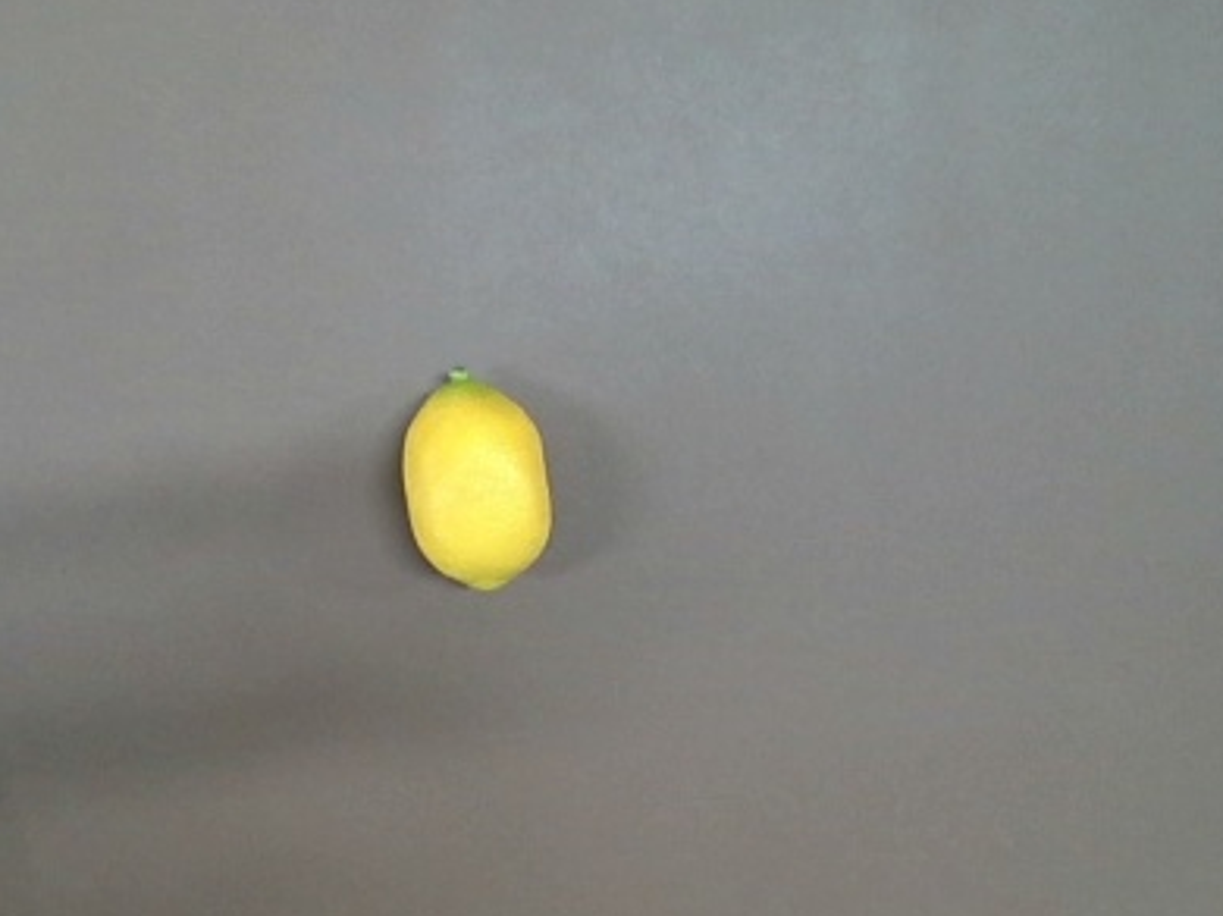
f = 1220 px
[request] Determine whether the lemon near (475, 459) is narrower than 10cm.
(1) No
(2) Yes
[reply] 2
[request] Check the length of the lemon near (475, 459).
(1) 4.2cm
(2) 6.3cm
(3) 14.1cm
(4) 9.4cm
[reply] 4
